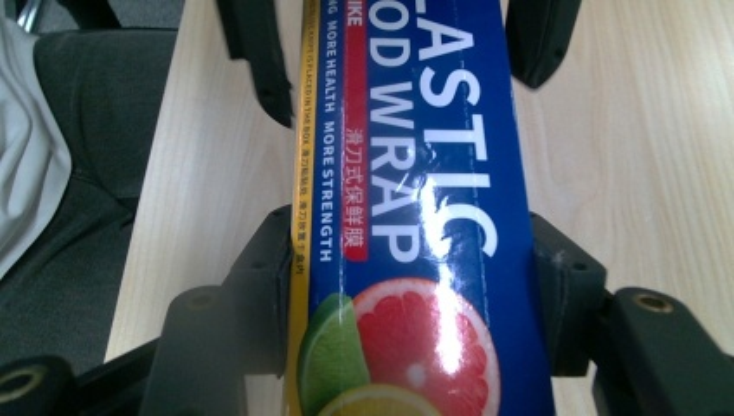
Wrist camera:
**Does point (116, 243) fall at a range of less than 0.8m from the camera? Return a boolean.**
True

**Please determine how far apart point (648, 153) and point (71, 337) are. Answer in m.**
About 0.42m.

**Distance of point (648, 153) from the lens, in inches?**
About 8in.

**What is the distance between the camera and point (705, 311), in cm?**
About 18cm.

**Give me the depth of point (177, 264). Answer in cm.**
About 20cm.

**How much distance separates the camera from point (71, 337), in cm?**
About 29cm.

